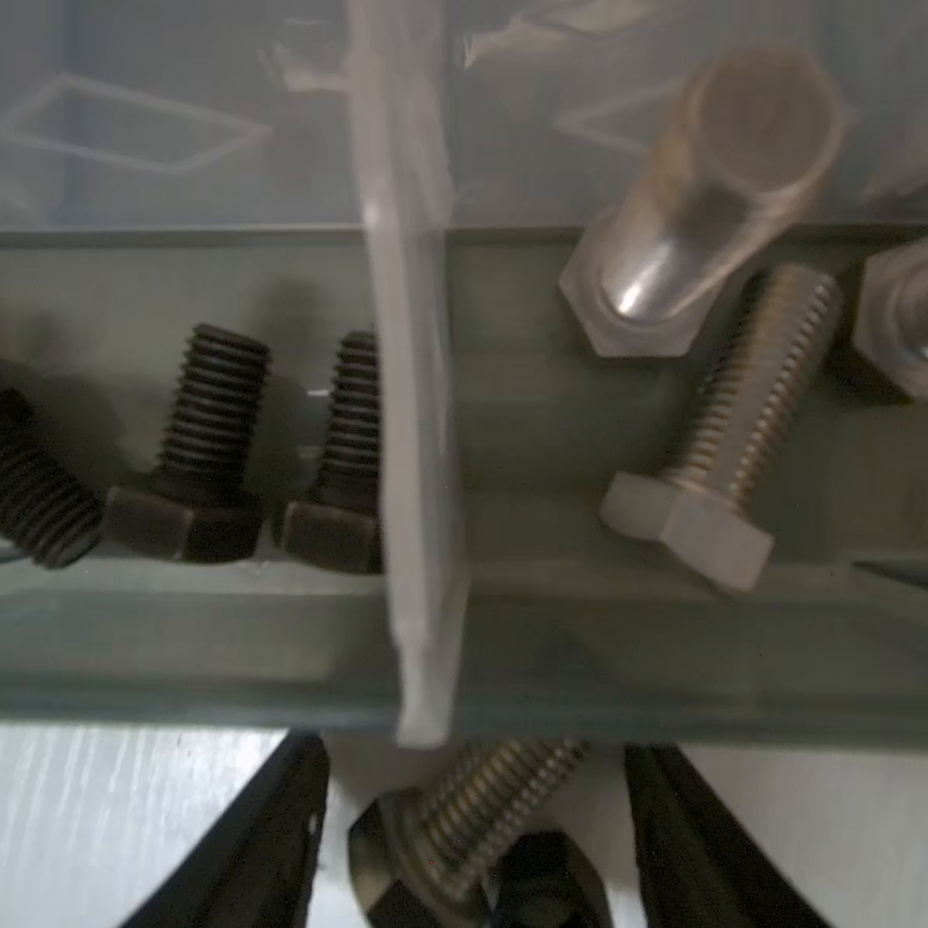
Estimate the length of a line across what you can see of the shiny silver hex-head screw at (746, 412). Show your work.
Real span: about 4.8 cm
Edge pixels: (673, 554), (820, 272)
Span in pixels = sqrt((820 - 673)^2 + (554 - 272)^2) = 318 px
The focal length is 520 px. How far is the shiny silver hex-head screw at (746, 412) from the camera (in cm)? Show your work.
Distance = focal length * real span / span in pixels = 520 * 4.8 / 318 = 7.8 cm
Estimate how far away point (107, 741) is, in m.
0.100
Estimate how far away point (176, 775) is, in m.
0.100
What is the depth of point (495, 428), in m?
0.097
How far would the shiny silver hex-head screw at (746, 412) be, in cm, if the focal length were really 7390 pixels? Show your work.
Distance = focal length * real span / span in pixels = 7390 * 4.8 / 318 = 111.5 cm
